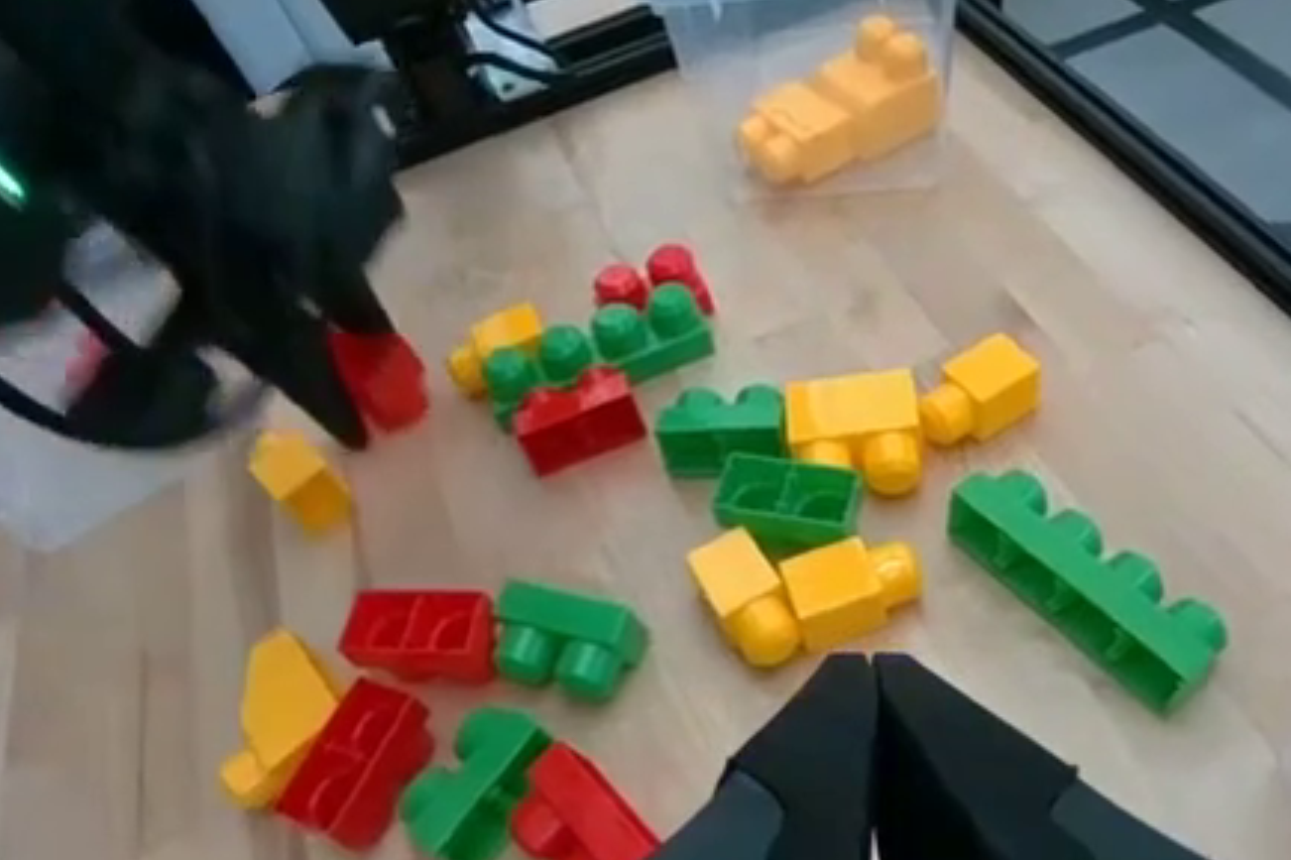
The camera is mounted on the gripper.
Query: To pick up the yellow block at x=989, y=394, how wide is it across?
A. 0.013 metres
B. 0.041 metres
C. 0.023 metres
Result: B.
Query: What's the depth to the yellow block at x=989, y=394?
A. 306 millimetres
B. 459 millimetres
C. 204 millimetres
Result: B.
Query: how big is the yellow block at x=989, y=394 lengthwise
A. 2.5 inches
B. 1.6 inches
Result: A.
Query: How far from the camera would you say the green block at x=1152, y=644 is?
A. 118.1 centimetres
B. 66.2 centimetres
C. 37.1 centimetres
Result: C.
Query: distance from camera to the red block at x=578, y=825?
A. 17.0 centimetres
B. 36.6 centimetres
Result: B.
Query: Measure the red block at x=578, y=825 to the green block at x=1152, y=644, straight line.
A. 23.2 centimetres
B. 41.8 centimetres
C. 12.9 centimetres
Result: A.
